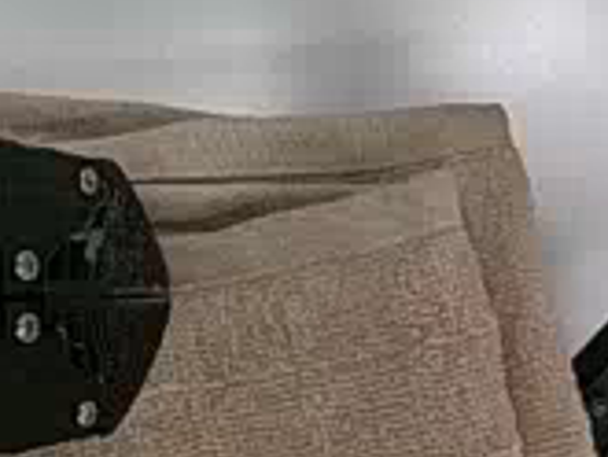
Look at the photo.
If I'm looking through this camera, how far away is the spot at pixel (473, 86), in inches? 12.0 in
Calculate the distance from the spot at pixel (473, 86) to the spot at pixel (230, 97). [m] 0.096 m
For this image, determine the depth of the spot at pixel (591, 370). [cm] 20.7 cm
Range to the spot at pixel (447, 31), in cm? 30.9 cm
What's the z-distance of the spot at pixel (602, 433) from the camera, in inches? 7.8 in
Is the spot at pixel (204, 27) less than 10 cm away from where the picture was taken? no
